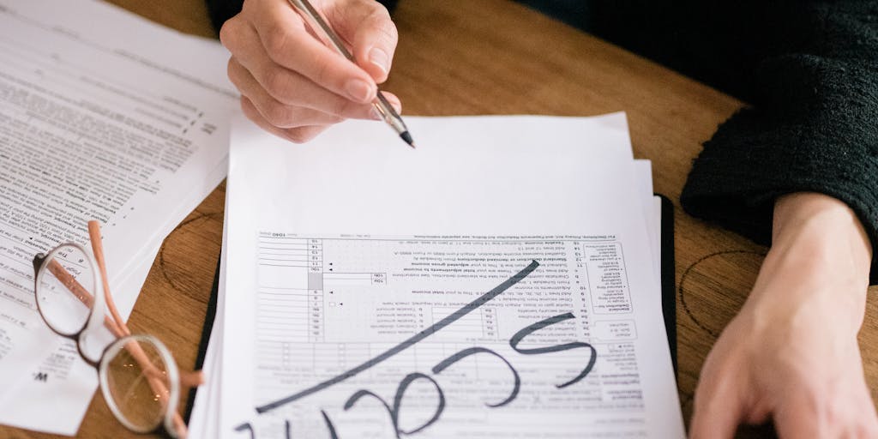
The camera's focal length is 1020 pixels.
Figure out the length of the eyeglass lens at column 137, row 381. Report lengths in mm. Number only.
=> 45
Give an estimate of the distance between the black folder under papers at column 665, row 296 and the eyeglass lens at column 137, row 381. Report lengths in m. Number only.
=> 0.264
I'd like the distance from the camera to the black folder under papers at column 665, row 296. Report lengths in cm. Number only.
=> 52.3
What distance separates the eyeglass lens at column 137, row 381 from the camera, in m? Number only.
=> 0.483
